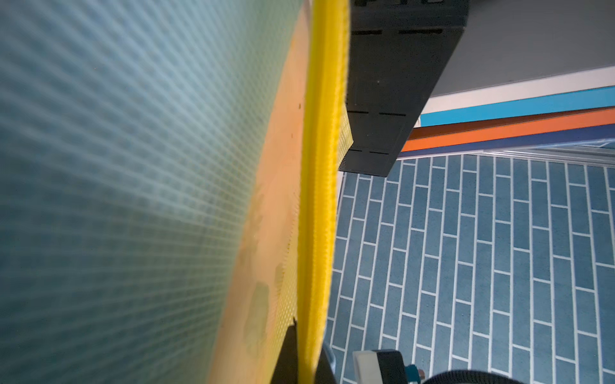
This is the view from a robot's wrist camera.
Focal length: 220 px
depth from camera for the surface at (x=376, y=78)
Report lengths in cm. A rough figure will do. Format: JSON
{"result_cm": 17}
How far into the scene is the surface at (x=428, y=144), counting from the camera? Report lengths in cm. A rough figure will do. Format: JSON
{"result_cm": 27}
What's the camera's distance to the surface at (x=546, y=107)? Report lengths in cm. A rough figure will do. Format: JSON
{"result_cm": 20}
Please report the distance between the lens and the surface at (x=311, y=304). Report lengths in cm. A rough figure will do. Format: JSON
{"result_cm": 7}
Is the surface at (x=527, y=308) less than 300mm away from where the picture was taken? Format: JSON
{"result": false}
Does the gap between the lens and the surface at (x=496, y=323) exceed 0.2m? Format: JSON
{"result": true}
